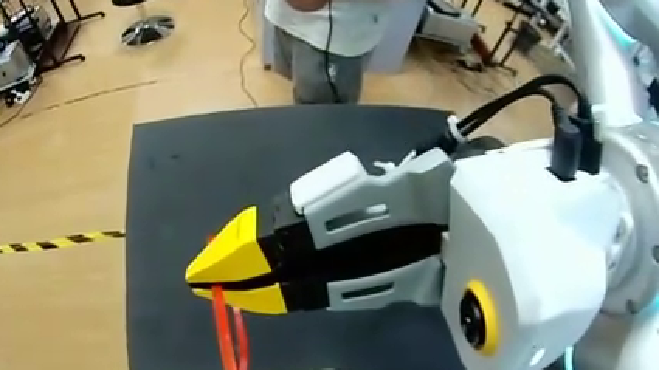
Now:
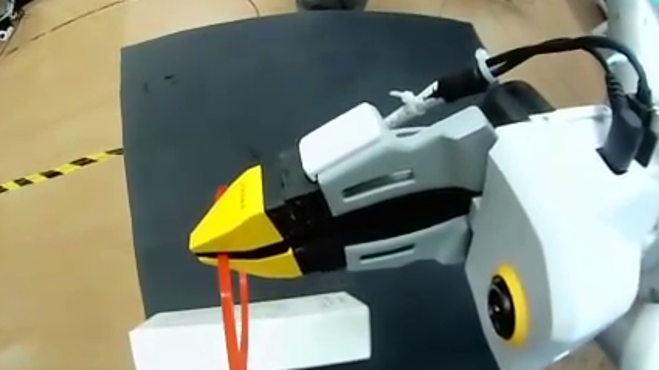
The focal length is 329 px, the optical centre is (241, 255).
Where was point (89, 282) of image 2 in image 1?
[71, 358]
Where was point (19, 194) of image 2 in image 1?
[13, 258]
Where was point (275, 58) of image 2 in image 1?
[273, 146]
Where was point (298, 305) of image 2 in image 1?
out of view
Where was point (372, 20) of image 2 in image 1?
[364, 112]
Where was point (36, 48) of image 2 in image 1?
[48, 118]
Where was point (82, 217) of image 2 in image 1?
[72, 292]
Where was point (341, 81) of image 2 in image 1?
hidden
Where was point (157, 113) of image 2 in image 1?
[161, 189]
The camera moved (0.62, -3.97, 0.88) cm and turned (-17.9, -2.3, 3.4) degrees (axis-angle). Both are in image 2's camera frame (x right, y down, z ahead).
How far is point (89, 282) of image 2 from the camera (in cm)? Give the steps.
Same point in image 1: (71, 358)
Lens distortion: too large to triangulate
Depth by eye ≈ 130.8 cm
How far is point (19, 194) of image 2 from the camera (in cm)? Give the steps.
Same point in image 1: (13, 258)
Lens distortion: too large to triangulate
Depth by eye ≈ 133.0 cm
